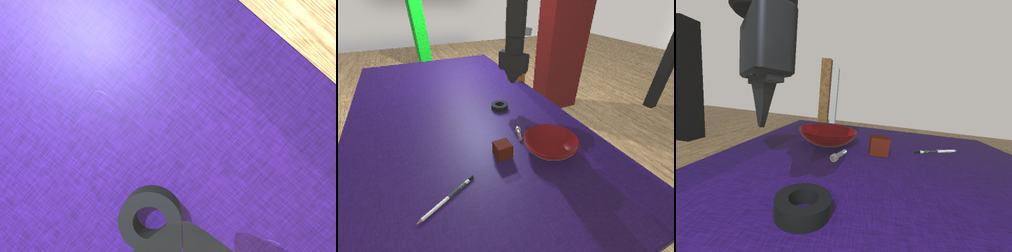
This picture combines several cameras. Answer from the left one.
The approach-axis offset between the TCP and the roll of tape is 7 cm.
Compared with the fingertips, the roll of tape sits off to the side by 4 cm left.
